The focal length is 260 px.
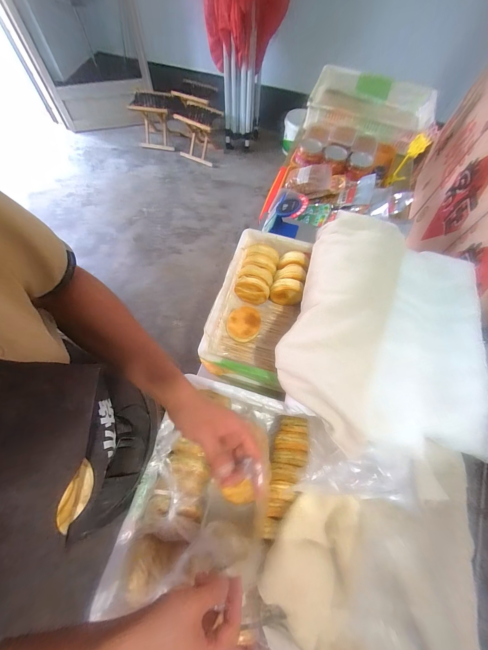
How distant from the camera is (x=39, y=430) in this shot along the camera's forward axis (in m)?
0.22

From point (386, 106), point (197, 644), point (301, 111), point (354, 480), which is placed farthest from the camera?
point (301, 111)

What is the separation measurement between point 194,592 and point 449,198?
1.66 metres

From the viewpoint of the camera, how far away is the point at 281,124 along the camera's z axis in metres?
2.19

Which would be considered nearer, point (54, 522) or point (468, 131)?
point (54, 522)

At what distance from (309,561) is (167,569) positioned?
238mm

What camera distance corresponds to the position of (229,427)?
32.7 centimetres

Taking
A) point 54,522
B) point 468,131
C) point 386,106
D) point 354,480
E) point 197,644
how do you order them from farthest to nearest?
point 386,106 → point 468,131 → point 354,480 → point 197,644 → point 54,522

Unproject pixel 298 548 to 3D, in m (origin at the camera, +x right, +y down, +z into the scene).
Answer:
(0.094, 0.386, 0.444)

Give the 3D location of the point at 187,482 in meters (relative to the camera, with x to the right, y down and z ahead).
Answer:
(-0.110, 0.306, 0.499)

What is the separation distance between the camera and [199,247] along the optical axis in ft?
6.26

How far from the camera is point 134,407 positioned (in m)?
0.42

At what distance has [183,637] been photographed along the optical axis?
0.29 meters

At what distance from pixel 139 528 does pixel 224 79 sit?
8.892 feet

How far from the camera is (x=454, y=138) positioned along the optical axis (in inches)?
55.53

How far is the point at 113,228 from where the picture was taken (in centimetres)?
198.1

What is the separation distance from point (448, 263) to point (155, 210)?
6.588ft

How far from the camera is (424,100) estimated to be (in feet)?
4.44

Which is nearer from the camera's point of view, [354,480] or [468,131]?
[354,480]

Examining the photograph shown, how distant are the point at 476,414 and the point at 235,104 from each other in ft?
8.70

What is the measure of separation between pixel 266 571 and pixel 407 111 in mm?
2043

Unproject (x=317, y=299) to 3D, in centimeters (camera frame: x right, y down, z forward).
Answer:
(16.2, -5.5, 56.5)

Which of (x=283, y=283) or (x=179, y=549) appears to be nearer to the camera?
(x=179, y=549)
